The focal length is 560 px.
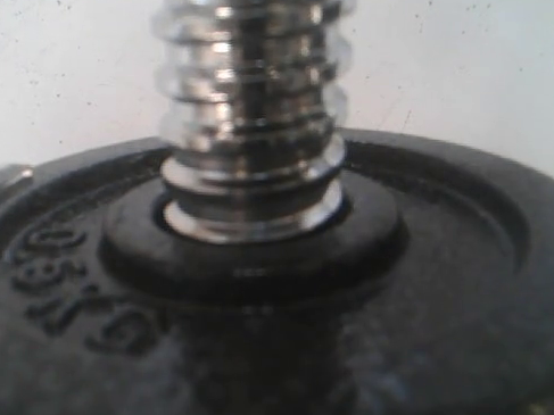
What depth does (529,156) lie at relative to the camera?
19.2cm

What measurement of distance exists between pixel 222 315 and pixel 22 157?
0.397 ft

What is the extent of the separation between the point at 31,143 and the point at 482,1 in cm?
15.0

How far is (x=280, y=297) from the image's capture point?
0.080 metres

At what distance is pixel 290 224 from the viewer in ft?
0.298

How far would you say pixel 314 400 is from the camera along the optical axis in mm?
63

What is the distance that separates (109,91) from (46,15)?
28 millimetres

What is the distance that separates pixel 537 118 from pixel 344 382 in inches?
6.13

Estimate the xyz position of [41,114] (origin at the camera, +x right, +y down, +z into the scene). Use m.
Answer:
(-0.072, -0.028, 0.167)

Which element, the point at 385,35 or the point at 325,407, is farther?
the point at 385,35

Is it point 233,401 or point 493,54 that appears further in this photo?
point 493,54

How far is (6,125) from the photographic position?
0.547 ft

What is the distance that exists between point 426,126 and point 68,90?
0.372ft

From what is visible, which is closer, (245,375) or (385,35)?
(245,375)

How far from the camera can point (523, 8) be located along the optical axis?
188 mm

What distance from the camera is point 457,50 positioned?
0.185 m

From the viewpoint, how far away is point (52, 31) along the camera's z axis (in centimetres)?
16.3

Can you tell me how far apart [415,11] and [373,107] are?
0.108 ft

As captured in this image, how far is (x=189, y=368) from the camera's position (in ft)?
0.218

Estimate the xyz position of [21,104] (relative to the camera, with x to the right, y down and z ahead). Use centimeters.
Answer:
(-7.8, -3.1, 16.6)

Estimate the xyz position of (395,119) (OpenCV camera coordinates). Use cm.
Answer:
(3.8, -2.8, 18.4)
